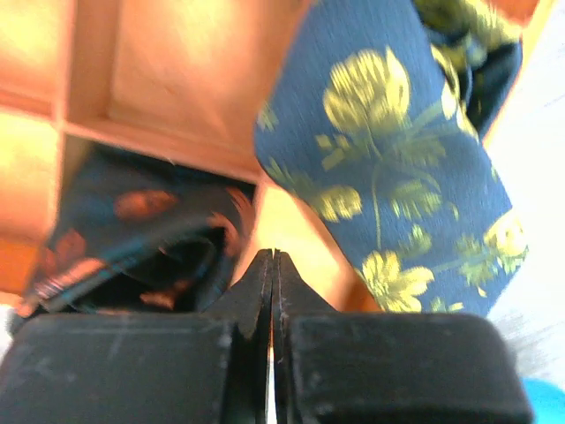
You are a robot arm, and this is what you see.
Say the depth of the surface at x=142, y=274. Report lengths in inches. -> 5.6in
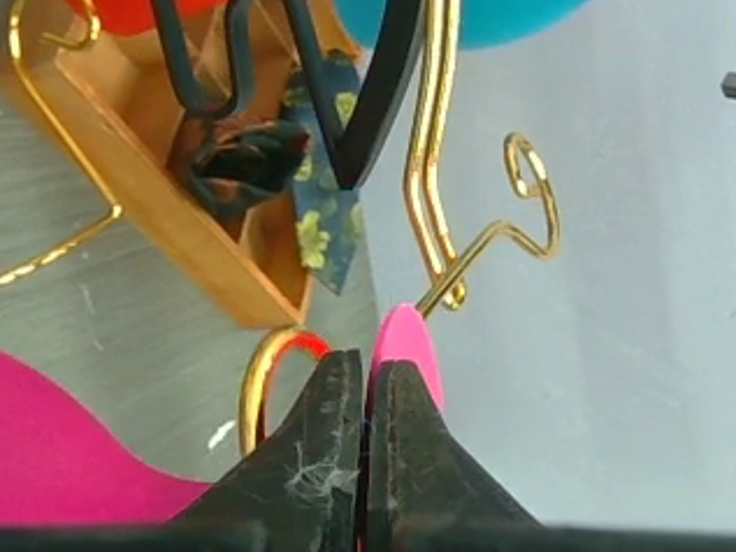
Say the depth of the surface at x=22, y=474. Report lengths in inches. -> 6.6in
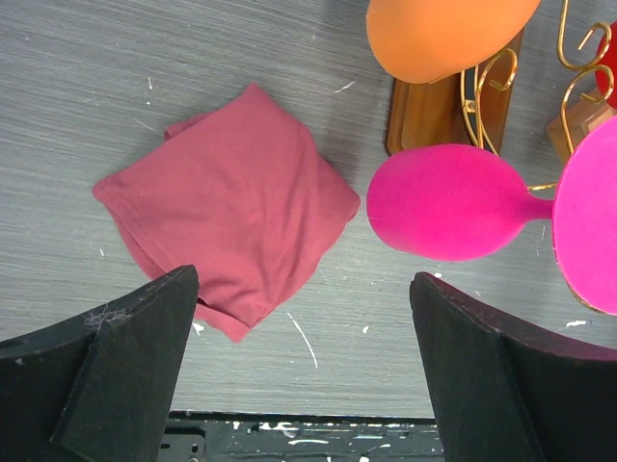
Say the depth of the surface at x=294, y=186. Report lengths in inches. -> 14.4in
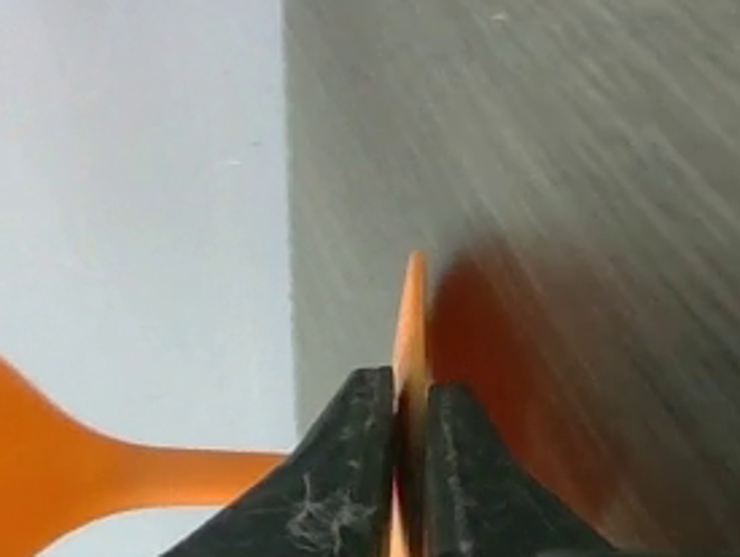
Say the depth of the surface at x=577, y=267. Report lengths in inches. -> 5.2in
